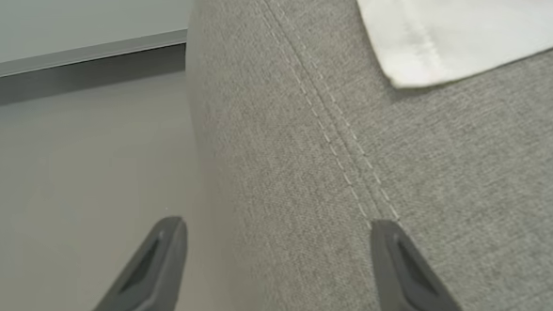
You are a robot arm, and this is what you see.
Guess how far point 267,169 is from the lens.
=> That's 18.9 centimeters.
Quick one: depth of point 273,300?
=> Around 17.7 centimeters.
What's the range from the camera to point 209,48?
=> The depth is 25.8 centimeters.
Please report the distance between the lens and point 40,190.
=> About 55.1 centimeters.
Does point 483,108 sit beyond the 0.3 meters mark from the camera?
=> no
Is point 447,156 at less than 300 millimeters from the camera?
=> yes
